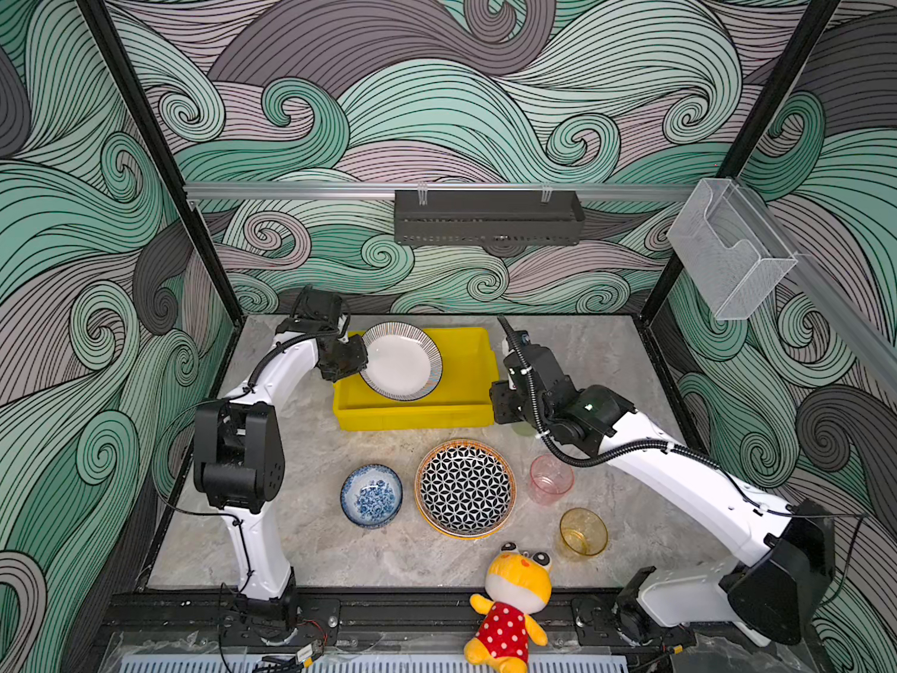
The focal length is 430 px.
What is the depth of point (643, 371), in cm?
111.8
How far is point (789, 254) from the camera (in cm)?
75.7
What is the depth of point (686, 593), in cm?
55.1
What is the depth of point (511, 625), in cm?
69.2
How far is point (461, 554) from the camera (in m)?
0.82
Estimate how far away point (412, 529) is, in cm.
85.6
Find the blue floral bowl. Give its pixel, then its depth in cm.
(372, 495), 85.5 cm
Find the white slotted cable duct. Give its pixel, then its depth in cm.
(589, 669), 71.0 cm
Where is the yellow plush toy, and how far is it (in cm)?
(519, 583), 71.8 cm
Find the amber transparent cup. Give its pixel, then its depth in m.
(582, 534), 0.837 m
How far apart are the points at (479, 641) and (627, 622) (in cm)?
23.0
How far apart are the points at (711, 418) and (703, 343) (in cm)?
17.7
